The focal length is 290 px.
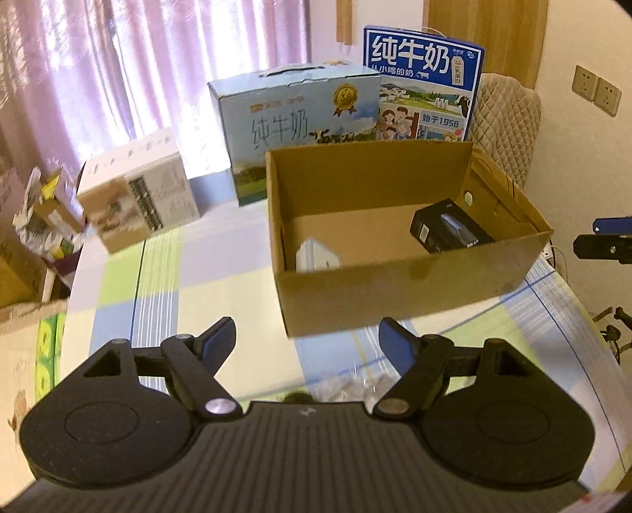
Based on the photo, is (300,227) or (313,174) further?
(300,227)

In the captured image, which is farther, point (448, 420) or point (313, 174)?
point (313, 174)

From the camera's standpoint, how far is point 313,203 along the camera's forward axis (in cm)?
45.3

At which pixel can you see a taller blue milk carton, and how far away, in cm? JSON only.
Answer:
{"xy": [425, 79], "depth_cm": 44.5}

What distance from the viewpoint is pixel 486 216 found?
0.40 meters

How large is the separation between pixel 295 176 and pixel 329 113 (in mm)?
129

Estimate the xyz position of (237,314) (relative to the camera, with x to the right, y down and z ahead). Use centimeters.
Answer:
(-8.8, 8.0, 35.8)

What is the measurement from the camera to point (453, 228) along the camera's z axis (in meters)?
0.39

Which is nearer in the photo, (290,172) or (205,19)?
(290,172)

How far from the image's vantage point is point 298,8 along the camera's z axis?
0.94 m

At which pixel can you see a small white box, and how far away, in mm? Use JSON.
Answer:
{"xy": [316, 257], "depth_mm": 353}

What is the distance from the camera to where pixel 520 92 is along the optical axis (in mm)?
576

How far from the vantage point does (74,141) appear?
1.00 metres

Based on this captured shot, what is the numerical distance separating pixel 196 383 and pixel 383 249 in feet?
1.26

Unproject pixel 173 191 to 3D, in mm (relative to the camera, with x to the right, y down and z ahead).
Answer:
(-209, -92, 420)

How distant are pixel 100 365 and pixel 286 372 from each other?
0.26 m

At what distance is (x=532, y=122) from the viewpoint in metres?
0.65

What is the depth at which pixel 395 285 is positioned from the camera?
274mm

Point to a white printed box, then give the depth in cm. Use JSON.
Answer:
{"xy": [138, 193], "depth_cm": 38.7}

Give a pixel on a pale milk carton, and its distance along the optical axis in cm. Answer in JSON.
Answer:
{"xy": [292, 122], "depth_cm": 42.3}

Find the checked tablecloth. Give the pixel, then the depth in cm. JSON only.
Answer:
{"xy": [165, 276], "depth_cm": 39.8}

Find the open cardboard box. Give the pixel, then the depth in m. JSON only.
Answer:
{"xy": [407, 284], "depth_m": 0.278}

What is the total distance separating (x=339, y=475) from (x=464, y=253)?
0.26m
